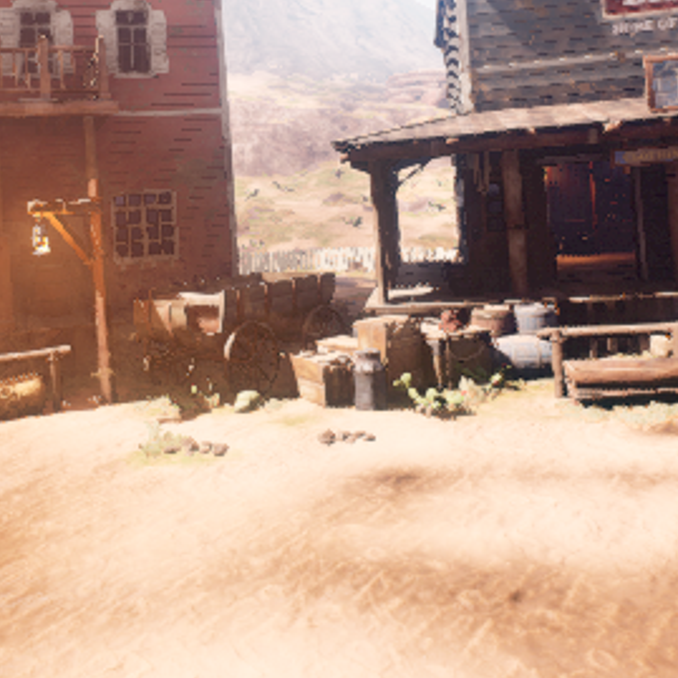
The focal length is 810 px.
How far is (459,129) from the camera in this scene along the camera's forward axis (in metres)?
13.0

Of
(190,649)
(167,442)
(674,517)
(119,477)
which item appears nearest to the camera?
(190,649)

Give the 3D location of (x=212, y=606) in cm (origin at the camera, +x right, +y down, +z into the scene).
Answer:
(-92, 183, 606)

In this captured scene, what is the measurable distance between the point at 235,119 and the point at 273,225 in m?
20.7

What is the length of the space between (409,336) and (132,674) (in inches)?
280

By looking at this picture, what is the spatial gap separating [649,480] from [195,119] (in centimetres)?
1230

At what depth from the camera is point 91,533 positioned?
24.4 ft

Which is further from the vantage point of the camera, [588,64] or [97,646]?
[588,64]

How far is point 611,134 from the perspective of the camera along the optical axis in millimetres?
12379

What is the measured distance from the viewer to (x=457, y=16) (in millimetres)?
14439

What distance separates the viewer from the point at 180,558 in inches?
269

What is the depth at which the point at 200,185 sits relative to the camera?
17248mm

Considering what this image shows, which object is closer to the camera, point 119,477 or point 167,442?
point 119,477

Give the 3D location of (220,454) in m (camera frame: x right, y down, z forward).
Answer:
(-1.39, 1.26, 9.48)

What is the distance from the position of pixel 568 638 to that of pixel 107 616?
304 cm

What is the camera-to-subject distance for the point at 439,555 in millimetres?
6751

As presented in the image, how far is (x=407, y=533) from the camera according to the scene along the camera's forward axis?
23.5 feet

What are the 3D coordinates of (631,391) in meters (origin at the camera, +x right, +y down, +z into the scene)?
(3.50, 0.54, 10.47)

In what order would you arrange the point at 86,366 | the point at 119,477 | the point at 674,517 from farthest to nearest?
the point at 86,366 > the point at 119,477 > the point at 674,517

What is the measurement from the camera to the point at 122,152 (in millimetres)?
16461

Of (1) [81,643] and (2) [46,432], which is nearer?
(1) [81,643]

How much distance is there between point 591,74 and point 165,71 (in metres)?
8.62

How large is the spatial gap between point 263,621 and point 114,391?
23.3 ft
